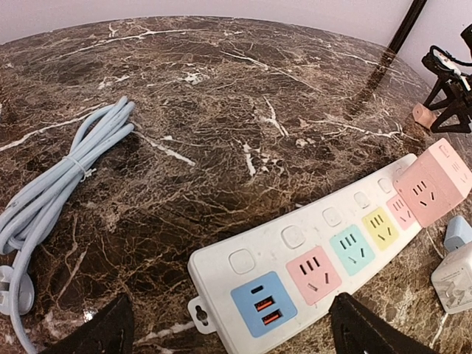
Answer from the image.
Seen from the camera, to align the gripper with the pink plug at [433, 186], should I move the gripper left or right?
Right.

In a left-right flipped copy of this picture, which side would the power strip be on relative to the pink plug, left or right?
Right.

